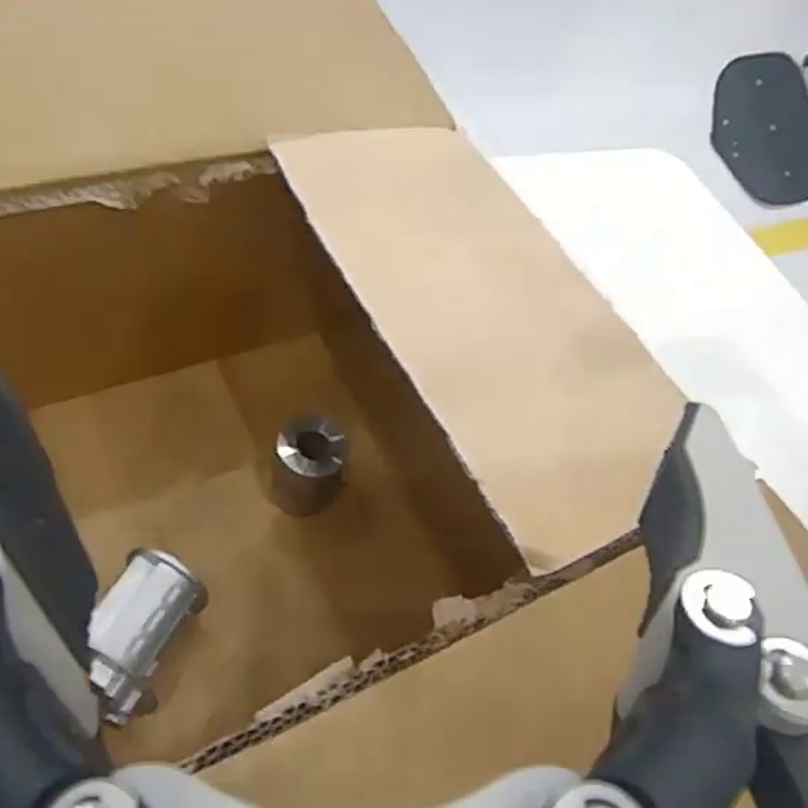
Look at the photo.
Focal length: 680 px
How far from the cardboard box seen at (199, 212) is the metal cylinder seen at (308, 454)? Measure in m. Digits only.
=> 0.140
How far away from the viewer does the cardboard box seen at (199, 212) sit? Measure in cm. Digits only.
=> 34.1
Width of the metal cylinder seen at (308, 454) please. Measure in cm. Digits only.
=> 3.8
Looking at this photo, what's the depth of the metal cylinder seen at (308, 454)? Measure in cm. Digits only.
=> 37.7
